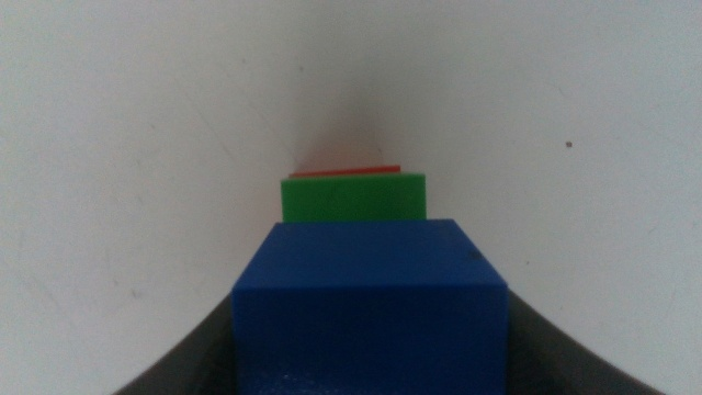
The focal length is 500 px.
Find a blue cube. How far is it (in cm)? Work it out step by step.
Position in the image: (369, 300)
Opposite edges: (233, 307), (506, 307)
Apparent size = 506 - 233 = 273 px
True size ≈ 5.6 cm
Distance = focal length × true size / apparent size = 500 × 5.6 / 273 = 10.3 cm
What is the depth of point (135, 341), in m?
0.267
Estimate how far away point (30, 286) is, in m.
0.261
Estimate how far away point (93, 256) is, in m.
0.262
